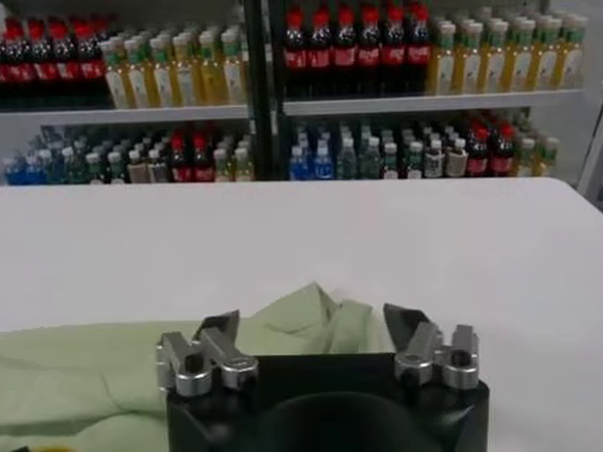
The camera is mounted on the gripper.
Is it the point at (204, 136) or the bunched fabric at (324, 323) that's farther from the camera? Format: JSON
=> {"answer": "point at (204, 136)"}
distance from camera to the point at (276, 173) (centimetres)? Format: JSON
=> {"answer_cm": 128.1}
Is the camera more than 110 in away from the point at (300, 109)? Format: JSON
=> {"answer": false}
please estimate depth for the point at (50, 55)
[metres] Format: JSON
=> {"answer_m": 1.206}
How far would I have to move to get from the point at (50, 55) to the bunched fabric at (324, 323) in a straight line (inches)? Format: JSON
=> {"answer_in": 50.9}
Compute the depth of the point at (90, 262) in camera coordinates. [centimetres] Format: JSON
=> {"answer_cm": 43.7}
